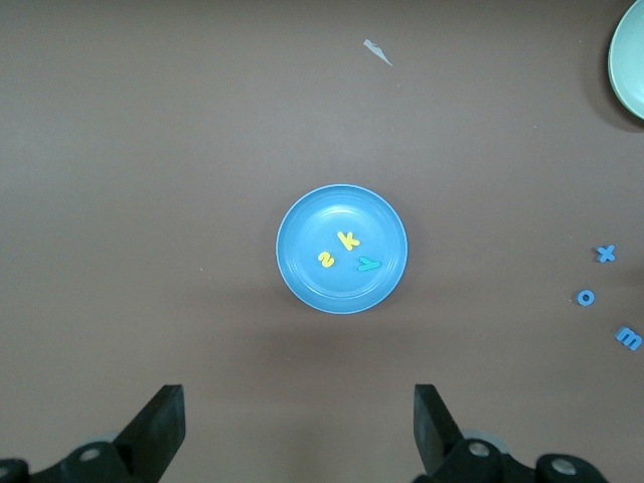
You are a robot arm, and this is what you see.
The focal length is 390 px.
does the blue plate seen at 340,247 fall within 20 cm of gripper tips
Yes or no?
no
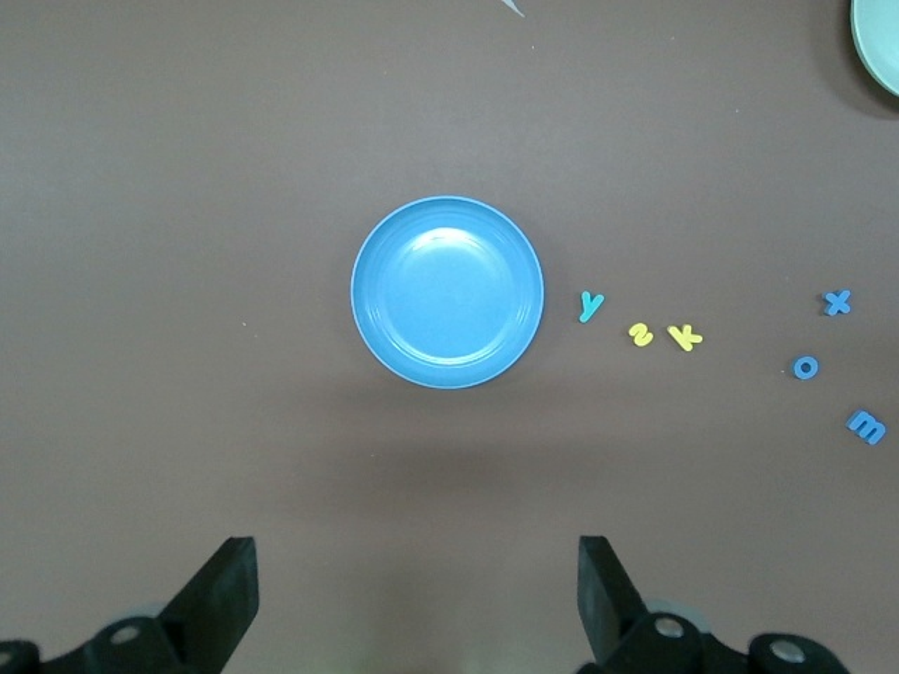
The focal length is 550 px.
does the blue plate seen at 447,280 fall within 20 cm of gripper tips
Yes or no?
no
